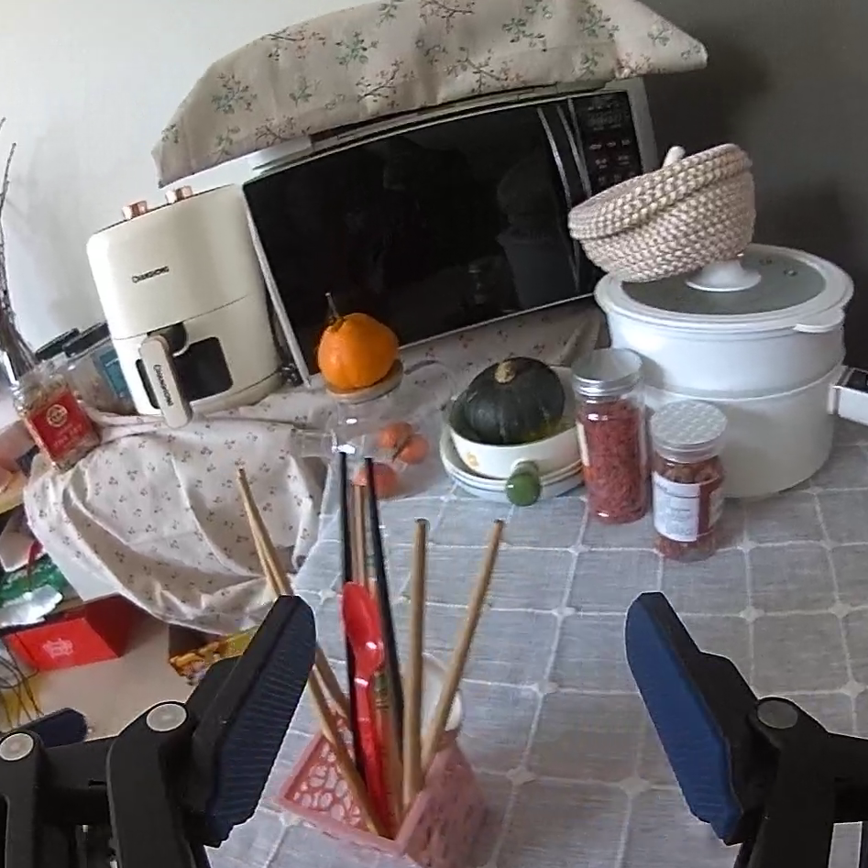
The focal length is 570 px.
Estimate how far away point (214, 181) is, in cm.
62.3
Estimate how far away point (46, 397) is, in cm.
63.3
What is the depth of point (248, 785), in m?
0.077
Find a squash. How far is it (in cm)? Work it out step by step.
Pixel: (512, 402)
Opposite edges: (510, 358), (510, 444)
Size in pixels = 444 - 358 = 86 px
True size ≈ 8.4 cm
Distance = focal length × true size / size in pixels = 570 × 8.4 / 86 = 55.7 cm
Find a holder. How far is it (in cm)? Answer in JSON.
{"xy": [435, 837], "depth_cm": 23.6}
